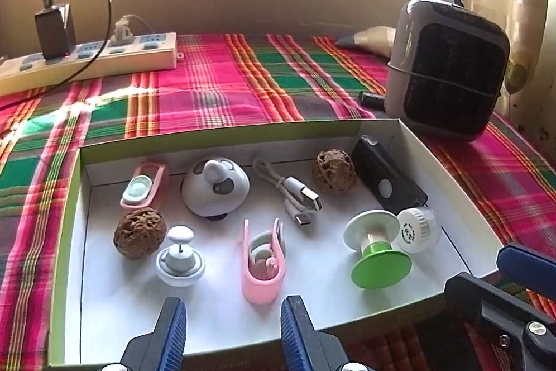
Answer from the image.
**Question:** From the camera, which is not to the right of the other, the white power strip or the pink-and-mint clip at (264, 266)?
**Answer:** The white power strip.

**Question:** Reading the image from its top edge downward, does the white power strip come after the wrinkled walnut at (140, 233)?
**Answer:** No.

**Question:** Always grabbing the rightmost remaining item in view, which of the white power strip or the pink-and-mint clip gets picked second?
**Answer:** The white power strip.

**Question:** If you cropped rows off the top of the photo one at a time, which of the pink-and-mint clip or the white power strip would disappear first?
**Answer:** The white power strip.

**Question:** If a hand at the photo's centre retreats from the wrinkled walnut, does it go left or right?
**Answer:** Right.

